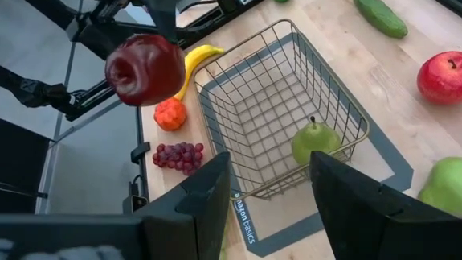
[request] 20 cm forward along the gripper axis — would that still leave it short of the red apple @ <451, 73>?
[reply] yes
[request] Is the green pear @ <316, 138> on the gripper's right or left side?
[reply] right
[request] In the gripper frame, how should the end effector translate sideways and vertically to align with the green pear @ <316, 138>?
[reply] right 9.8 cm, down 11.3 cm
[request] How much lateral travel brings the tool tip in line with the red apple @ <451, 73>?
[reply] right 28.3 cm
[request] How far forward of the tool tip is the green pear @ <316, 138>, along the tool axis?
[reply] around 26.1 cm
